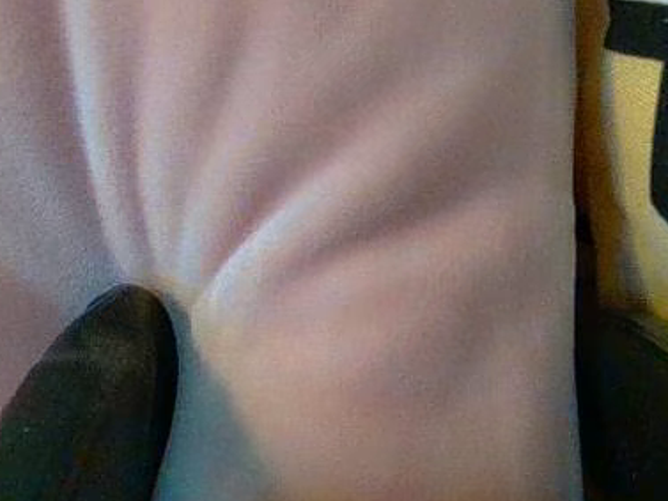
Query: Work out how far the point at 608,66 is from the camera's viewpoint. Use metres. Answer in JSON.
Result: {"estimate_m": 0.092}
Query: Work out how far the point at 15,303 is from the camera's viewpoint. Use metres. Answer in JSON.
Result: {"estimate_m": 0.092}
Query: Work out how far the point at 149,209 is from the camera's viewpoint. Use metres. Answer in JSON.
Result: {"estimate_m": 0.090}
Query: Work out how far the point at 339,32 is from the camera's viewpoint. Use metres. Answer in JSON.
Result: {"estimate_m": 0.081}
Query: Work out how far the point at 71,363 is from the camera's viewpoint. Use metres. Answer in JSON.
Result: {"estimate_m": 0.080}
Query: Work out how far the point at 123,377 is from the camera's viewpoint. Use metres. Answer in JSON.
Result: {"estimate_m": 0.080}
